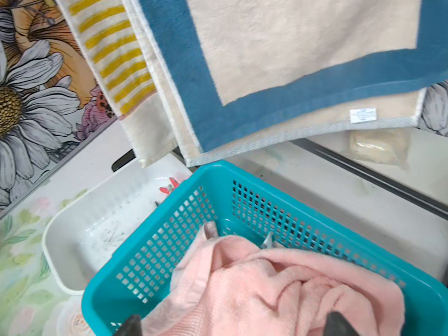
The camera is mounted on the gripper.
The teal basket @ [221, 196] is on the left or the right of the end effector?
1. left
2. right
1. left
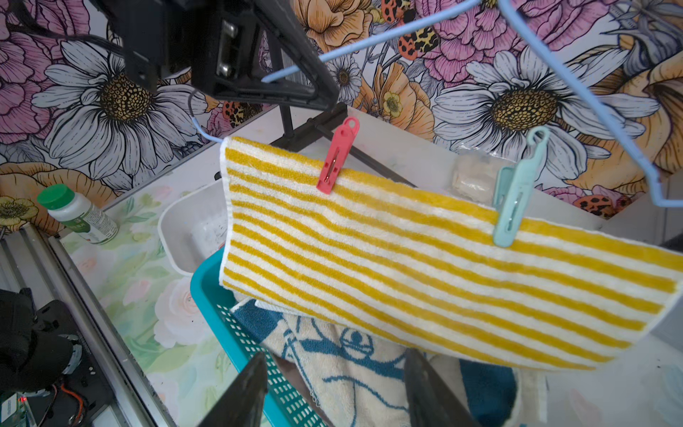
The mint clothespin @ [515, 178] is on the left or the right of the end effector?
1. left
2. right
2. right
